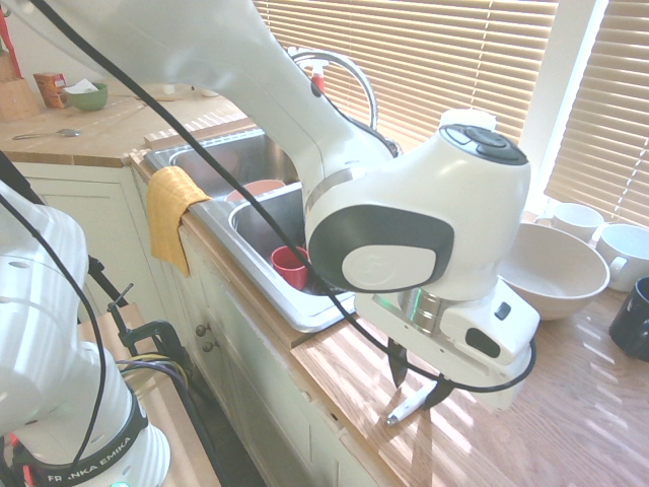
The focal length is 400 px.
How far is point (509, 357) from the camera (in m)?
0.336
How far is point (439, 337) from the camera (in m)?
0.409
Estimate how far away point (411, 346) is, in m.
0.443
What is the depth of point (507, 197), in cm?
28.9
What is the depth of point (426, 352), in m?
0.429
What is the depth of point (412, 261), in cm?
29.6
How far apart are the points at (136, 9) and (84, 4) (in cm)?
2.2
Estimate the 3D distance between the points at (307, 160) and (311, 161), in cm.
0.7
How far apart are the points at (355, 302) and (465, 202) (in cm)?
22.8
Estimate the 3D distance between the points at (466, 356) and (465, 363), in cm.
0.8
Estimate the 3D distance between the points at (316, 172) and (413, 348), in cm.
22.6
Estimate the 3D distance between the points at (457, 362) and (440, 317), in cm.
7.4
